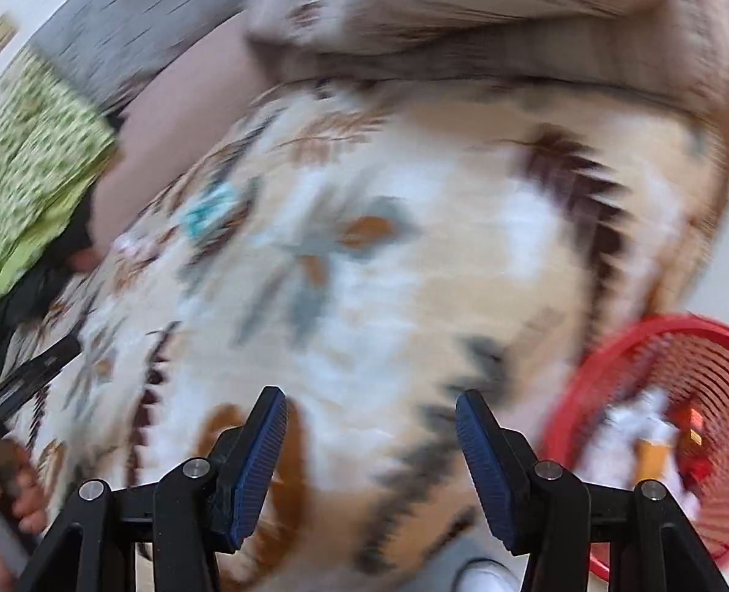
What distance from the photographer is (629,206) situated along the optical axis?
0.641 feet

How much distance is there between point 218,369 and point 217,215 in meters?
0.23

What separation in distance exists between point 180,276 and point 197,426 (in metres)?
0.22

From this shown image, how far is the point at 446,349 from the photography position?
205mm

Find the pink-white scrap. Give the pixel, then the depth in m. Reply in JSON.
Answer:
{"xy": [131, 245], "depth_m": 0.462}

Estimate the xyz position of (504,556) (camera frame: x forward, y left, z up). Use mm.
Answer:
(408, -196, -367)

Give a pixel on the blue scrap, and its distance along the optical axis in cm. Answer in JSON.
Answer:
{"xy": [206, 215], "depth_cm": 43.3}

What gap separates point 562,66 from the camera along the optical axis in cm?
24.3

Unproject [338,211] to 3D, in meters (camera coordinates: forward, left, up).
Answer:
(0.306, 0.022, 0.070)

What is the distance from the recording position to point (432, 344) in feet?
0.68

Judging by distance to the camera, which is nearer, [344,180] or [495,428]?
[495,428]

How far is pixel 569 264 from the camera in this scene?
0.20m

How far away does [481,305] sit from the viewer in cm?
20.7

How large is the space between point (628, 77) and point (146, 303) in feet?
1.82

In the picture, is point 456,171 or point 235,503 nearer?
point 235,503

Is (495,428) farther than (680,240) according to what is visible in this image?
No

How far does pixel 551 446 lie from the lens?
229 mm

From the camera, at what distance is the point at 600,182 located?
0.20 m

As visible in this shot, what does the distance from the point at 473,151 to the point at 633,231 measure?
133 mm
